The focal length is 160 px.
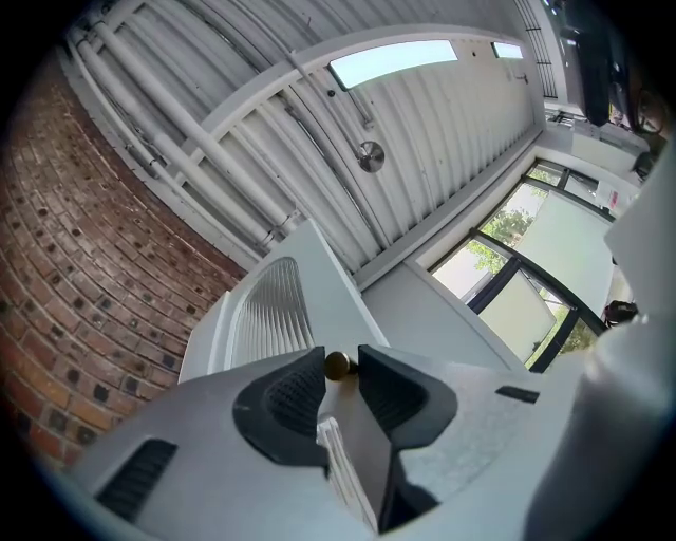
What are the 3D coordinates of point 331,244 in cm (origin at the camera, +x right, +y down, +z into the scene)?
(-7.4, -23.6, 157.2)

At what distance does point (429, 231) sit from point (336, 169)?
3.899 ft

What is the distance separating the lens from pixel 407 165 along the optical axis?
1355mm

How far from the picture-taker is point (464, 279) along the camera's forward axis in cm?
153.5

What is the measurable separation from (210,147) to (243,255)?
687 mm

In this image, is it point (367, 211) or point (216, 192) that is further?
point (367, 211)

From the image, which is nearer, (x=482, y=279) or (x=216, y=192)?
(x=216, y=192)

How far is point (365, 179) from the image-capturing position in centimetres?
133.5

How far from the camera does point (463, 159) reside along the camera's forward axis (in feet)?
4.662

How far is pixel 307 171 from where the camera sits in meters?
1.142

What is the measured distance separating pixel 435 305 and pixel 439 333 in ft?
0.823

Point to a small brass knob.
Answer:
(336, 364)

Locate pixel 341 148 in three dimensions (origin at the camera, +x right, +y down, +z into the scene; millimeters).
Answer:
(25, -967, 1111)

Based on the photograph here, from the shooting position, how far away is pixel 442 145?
4.195ft

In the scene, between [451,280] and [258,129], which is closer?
[258,129]

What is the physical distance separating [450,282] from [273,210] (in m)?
1.897

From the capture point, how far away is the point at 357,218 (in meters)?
1.535

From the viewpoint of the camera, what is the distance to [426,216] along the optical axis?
1767 mm

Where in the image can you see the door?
(277,305)
